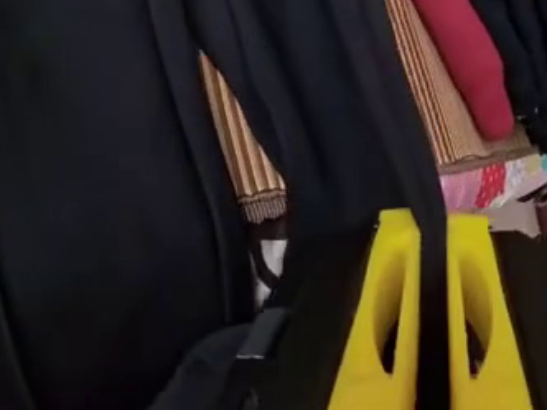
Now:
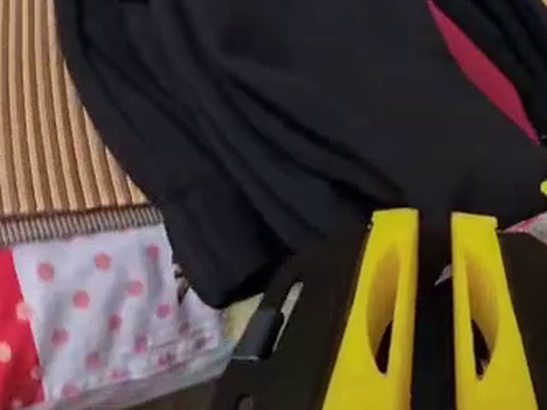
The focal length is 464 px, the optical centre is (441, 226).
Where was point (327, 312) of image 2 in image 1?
on the gripper
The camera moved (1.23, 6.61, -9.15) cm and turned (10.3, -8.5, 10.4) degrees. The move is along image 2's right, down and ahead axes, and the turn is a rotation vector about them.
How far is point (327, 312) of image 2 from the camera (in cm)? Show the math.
Same point in image 1: it moves with the camera, so can't triangulate
Depth by eye ≈ 9.0 cm
